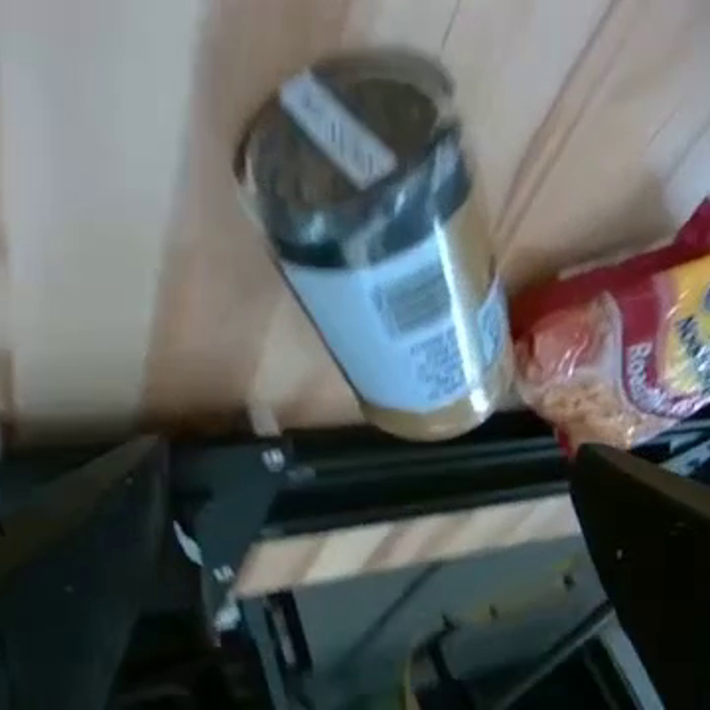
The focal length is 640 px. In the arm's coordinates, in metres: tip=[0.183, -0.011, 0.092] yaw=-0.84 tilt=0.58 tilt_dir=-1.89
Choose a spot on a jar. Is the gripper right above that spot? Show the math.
Jar: at (373, 249)
Spot straight below the gripper: (270, 229)
Offset right in the image ≈ 0.021 m
Offset up in the image ≈ 0.000 m
Image right, in the arm's axes = (cos(yaw), sin(yaw)) = (cos(-0.84), sin(-0.84)) = (0.667, -0.745)
Image up, in the arm's axes = (-sin(yaw), cos(yaw)) = (0.745, 0.667)
Move = offset right × image right + offset up × image up = 0.021 × (0.667, -0.745) + 0.000 × (0.745, 0.667) = (0.014, -0.016) m
Goal = tip + move = (0.183, -0.011) + (0.014, -0.016) = (0.197, -0.027) m
Length of the move = √(0.014² + (-0.016)²) = 0.021 m
Lined up (within 0.02 m)? 0.021 ≥ 0.02, so no
